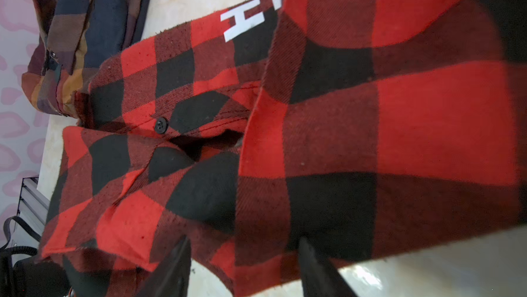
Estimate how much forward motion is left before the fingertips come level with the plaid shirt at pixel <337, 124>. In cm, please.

2.0 cm

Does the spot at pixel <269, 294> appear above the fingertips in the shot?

no

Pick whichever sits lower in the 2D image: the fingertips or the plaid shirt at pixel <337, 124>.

the fingertips

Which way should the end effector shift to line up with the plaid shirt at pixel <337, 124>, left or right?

right

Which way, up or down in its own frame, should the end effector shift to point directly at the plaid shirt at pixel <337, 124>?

up

